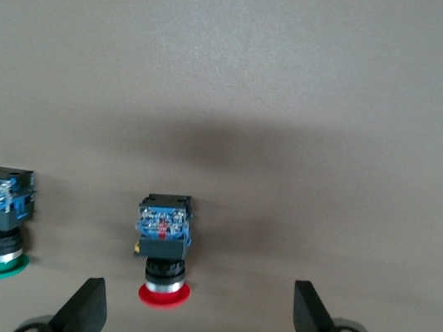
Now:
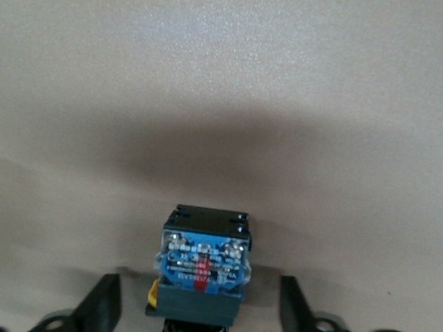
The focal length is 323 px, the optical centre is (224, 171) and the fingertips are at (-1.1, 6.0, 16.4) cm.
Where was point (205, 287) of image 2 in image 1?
[164, 237]
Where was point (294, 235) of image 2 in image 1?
[219, 207]
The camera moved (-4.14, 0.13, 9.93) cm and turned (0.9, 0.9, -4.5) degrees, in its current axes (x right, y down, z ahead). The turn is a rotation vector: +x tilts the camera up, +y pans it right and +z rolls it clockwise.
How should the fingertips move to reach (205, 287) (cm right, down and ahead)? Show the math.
Same point in image 1: (164, 237)
Lens distortion: small
With the camera's turn undone = (164, 237) rotated by (-0.9, -0.9, 4.5) degrees = (153, 237)
Disparity in x = 153 − 205 = -52 px
Pixels from centre = 153 − 224 = -71 px
Depth = (focal length × move right − pixels from centre × move ahead) ÷ disparity = (323 × (-4.14) − (-71) × 9.93) ÷ (-52) = (-1337.22 − (-705.03)) ÷ (-52) = -632.19 ÷ (-52) = 12.2 cm
Right of the camera = (x − centre x) × depth ÷ focal length = (205 − 224) × 12.2 ÷ 323 = -0.7 cm
Down from the camera = (y − centre y) × depth ÷ focal length = (287 − 171) × 12.2 ÷ 323 = 4.4 cm
Offset = (right, down, depth) − fingertips = (-0.7, 4.4, 12.2) − (-1.1, 6.0, 16.4) = (0.4, -1.6, -4.2) cm
Between the fingers? no
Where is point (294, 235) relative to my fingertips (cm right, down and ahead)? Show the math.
Same point in image 1: (219, 207)
Lens distortion: small
With the camera's turn undone = (219, 207) rotated by (-0.9, -0.9, 4.5) degrees = (211, 211)
Disparity in x = 211 − 294 = -83 px
Pixels from centre = 211 − 224 = -13 px
Depth = (focal length × move right − pixels from centre × move ahead) ÷ disparity = (323 × (-4.14) − (-13) × 9.93) ÷ (-83) = (-1337.22 − (-129.09)) ÷ (-83) = -1208.13 ÷ (-83) = 14.6 cm
Right of the camera = (x − centre x) × depth ÷ focal length = (294 − 224) × 14.6 ÷ 323 = 3.2 cm
Down from the camera = (y − centre y) × depth ÷ focal length = (235 − 171) × 14.6 ÷ 323 = 2.9 cm
Offset = (right, down, depth) − fingertips = (3.2, 2.9, 14.6) − (-1.1, 6.0, 16.4) = (4.3, -3.1, -1.8) cm
Between the fingers? no
